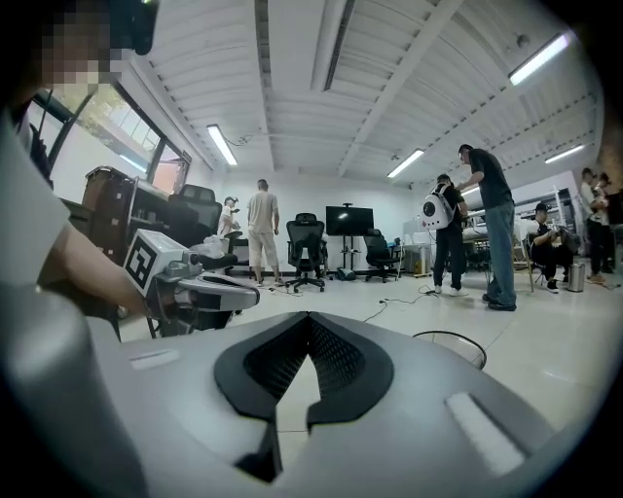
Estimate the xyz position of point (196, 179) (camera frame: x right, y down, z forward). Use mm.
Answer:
(-2767, -1593, 2872)

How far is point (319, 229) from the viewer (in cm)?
207.3

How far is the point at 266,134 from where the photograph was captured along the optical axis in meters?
2.343

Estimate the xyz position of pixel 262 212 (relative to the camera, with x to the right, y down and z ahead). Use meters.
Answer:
(-0.749, -0.510, 2.230)

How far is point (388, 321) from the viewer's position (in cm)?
100.3

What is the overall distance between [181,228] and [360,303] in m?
1.862

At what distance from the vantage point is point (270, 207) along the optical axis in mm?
2265

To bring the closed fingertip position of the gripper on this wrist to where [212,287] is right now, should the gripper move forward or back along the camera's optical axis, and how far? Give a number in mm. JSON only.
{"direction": "forward", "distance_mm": 55}

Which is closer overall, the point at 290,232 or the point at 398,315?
the point at 398,315

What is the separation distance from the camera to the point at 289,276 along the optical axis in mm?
3399

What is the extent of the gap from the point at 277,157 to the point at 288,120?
1.171m

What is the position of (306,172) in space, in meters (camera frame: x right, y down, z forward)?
(-0.097, -1.983, 3.785)

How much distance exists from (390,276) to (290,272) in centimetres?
236.9

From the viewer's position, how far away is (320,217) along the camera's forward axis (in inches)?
142.69

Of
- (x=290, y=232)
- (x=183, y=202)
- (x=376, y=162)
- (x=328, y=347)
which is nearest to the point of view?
(x=328, y=347)

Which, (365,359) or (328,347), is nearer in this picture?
(365,359)

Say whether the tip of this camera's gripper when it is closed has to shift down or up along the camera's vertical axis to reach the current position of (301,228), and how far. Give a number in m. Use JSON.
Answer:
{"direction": "up", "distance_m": 0.289}

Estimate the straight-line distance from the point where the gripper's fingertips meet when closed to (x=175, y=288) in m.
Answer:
0.170

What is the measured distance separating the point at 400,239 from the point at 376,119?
2.830 metres

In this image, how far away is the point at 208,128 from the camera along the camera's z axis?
1.711 m

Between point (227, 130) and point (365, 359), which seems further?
point (227, 130)

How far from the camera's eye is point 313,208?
363.9 cm

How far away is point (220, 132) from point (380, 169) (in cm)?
392.3

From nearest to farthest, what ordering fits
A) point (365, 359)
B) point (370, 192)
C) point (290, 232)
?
point (365, 359) → point (290, 232) → point (370, 192)

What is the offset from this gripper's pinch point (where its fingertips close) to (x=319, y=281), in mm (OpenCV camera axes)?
(171, 549, 2229)

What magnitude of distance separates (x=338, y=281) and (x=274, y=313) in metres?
1.919

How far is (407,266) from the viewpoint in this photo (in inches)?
143.72
